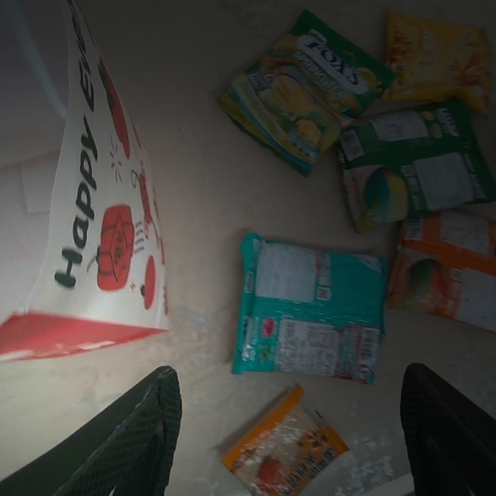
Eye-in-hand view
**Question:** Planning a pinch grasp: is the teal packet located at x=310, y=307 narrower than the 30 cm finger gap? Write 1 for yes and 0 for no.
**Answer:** 1

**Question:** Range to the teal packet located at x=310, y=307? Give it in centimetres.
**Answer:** 39.0 cm.

